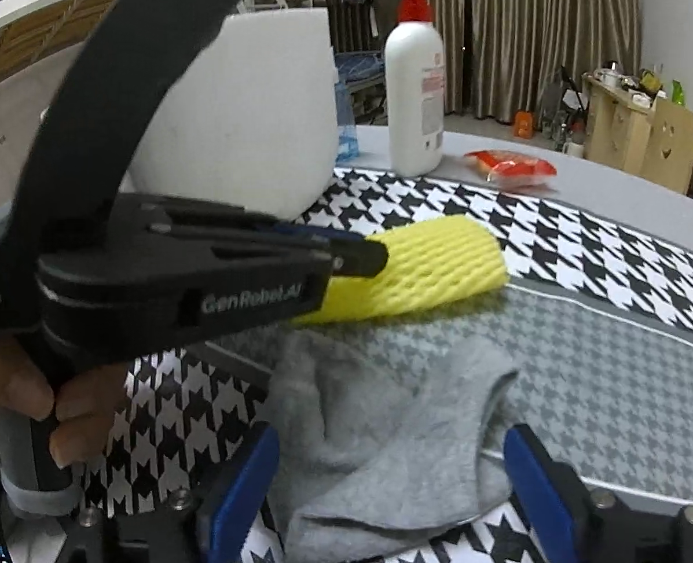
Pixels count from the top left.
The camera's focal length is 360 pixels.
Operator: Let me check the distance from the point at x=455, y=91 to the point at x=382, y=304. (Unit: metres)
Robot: Best guess: 3.764 m.
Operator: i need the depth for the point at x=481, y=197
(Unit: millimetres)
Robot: I'd estimate 273 mm.
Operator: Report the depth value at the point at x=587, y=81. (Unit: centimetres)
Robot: Around 211.7 cm.
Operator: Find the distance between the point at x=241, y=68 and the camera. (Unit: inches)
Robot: Around 6.9 in.
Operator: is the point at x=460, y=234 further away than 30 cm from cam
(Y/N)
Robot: N
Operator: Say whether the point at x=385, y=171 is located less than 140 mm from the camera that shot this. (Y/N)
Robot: N
